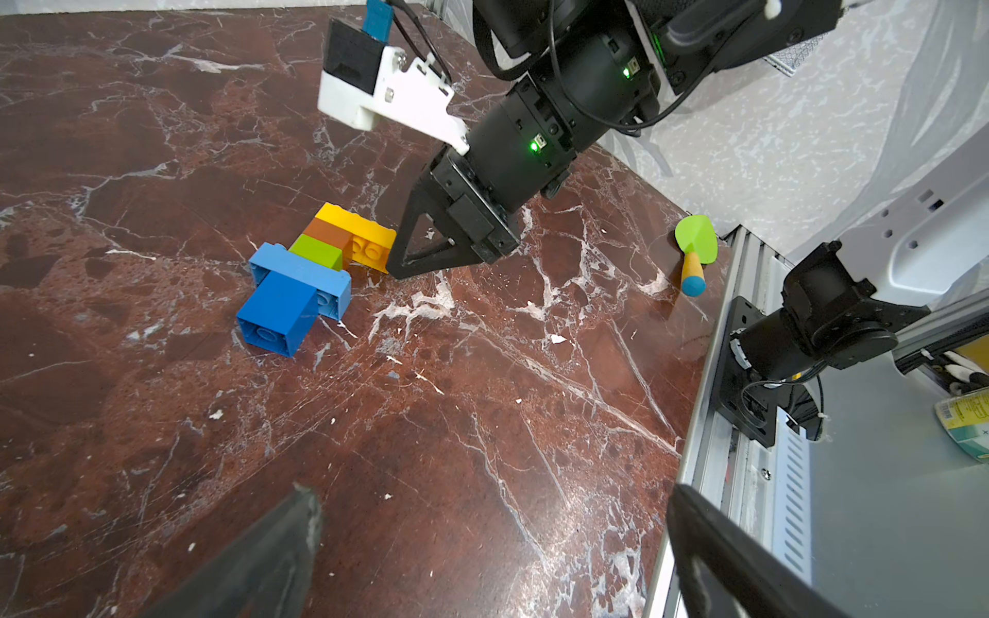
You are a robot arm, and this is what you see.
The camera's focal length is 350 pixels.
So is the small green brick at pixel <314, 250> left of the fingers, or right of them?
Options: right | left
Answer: left
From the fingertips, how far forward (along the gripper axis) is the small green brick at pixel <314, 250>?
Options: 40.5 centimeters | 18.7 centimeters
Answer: 18.7 centimeters
